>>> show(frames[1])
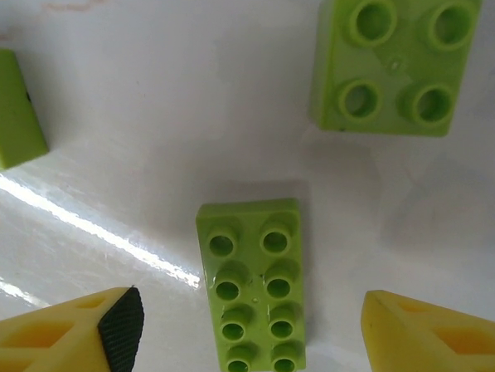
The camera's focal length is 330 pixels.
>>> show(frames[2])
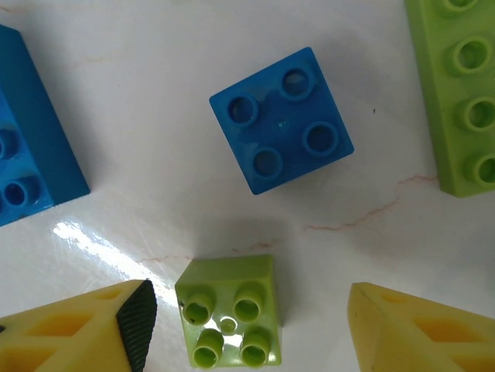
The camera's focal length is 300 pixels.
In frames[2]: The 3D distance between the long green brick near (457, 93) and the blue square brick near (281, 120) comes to 5.3 centimetres.
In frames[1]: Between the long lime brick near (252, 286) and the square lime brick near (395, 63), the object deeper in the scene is the long lime brick.
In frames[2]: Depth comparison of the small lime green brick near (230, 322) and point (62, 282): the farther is point (62, 282).
